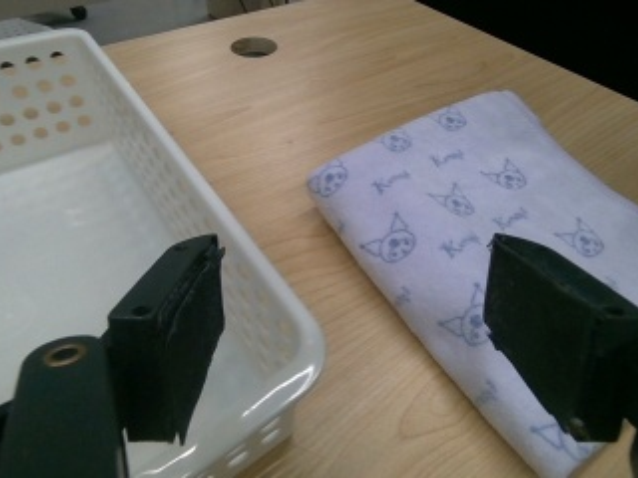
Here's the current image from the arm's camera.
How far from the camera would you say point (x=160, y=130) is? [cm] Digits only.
20.8
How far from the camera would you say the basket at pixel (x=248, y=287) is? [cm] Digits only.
17.1
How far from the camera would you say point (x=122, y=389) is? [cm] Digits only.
6.9
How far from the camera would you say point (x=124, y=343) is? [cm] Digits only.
6.7
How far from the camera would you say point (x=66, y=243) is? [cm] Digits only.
26.1
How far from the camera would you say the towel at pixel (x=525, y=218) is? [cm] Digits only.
26.3
